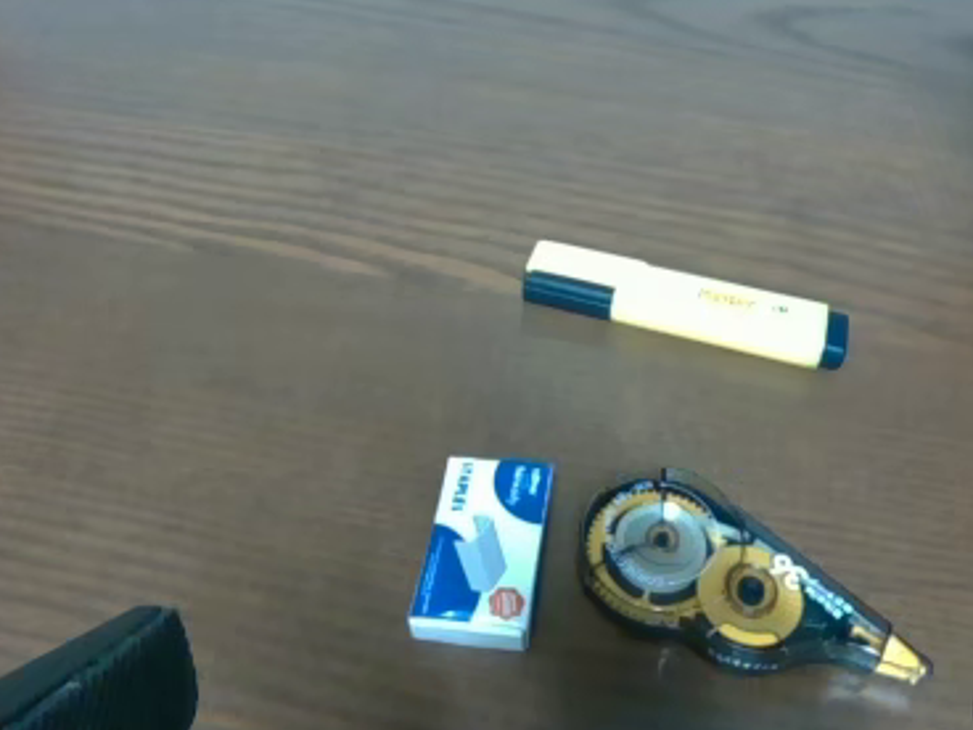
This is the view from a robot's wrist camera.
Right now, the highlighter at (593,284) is 221 millimetres from the gripper tips.
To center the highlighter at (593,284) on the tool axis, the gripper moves 5 millimetres right and 41 millimetres down.
